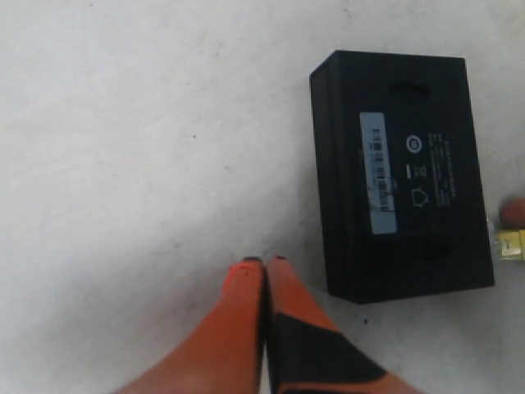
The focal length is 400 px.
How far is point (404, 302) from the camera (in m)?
0.156
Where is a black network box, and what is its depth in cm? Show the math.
Position in the image: (405, 234)
Opposite edges: (385, 54), (412, 295)
Apparent size = √((412 − 385)² + (295 − 54)²) = 243 px
Actual size ≈ 8.0 cm
Distance = focal length × actual size ÷ apparent size = 400 × 8.0 ÷ 243 = 13.2 cm
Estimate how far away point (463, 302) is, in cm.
16.3
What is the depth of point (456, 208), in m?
0.137
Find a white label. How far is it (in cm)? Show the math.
Position in the image: (383, 221)
Opposite edges: (371, 112), (384, 233)
Apparent size = √((384 − 371)² + (233 − 112)²) = 122 px
Actual size ≈ 3.9 cm
Distance = focal length × actual size ÷ apparent size = 400 × 3.9 ÷ 122 = 12.8 cm
